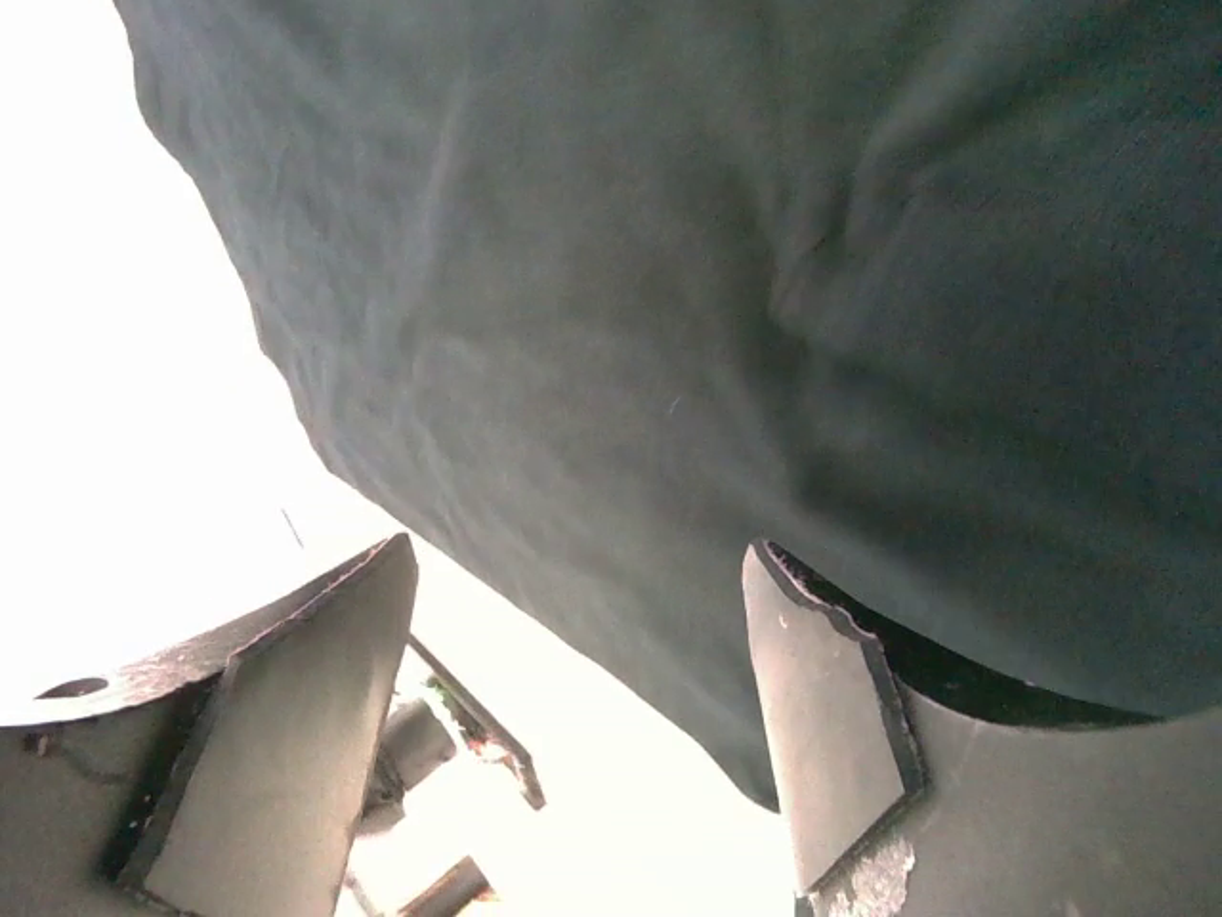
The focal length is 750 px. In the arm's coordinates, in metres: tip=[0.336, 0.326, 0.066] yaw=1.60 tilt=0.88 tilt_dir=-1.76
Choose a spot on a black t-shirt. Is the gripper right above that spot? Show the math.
Black t-shirt: at (764, 287)
Where the gripper would land: (728, 463)
Offset right in the image ≈ 0.003 m
Offset up in the image ≈ 0.046 m
Image right, in the arm's axes = (cos(yaw), sin(yaw)) = (cos(1.60), sin(1.60)) = (-0.029, 1.000)
Image up, in the arm's axes = (-sin(yaw), cos(yaw)) = (-1.000, -0.029)
Move = offset right × image right + offset up × image up = 0.003 × (-0.029, 1.000) + 0.046 × (-1.000, -0.029) = (-0.046, 0.002) m
New position = tip + move = (0.336, 0.326) + (-0.046, 0.002) = (0.290, 0.328) m
Length of the move = √((-0.046)² + 0.002²) = 0.046 m
Lined up (within 0.02 m)? 0.046 ≥ 0.02, so no
